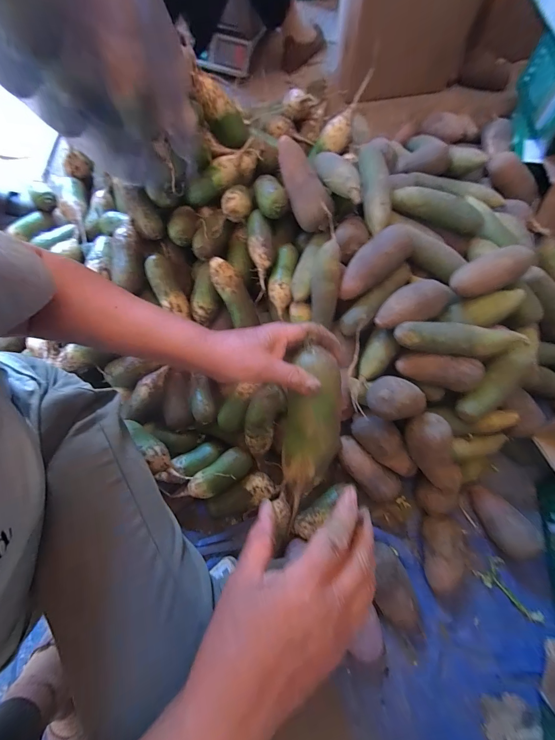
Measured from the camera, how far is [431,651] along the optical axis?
551mm

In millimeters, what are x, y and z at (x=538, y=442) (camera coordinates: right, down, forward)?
(487, 135, 557)

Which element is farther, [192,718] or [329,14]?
[329,14]

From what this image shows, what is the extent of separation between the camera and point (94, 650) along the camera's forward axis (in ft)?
0.70

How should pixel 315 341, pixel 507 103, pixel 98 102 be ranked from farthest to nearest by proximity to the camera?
pixel 507 103
pixel 98 102
pixel 315 341

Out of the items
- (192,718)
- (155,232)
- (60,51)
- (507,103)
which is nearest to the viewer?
(192,718)

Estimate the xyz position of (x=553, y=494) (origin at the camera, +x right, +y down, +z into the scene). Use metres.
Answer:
(0.524, 0.236, 0.567)

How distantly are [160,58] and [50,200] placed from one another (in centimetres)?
51.3

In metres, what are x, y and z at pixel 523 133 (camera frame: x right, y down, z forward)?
(0.614, -0.590, 0.744)

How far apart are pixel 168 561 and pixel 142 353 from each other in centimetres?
19.0

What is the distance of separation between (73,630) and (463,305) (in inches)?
25.83

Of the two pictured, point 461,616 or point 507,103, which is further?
point 507,103

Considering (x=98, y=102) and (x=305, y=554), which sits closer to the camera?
(x=305, y=554)

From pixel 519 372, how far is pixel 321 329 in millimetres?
435

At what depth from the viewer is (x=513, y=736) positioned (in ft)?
1.65

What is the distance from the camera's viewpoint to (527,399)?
0.56 meters

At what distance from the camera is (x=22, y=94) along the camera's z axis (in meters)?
0.39

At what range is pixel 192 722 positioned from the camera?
0.515 feet

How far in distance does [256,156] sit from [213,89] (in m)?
0.14

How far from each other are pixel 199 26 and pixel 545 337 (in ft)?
4.14

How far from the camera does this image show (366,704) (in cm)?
52.8

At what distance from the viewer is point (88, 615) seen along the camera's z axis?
23.0 centimetres

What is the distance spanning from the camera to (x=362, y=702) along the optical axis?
52.9 cm
